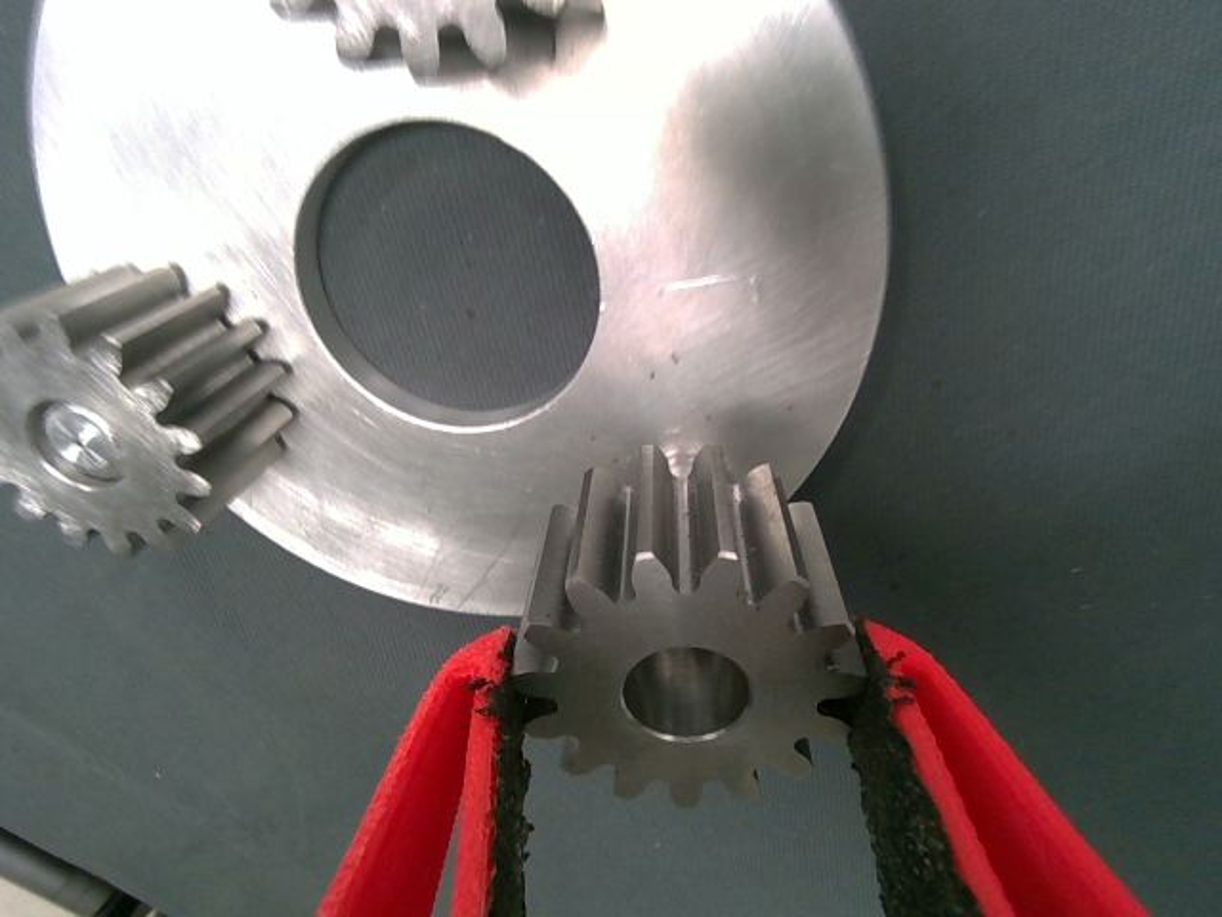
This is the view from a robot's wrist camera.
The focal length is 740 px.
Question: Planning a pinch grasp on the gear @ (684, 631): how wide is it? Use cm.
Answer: 3.9 cm

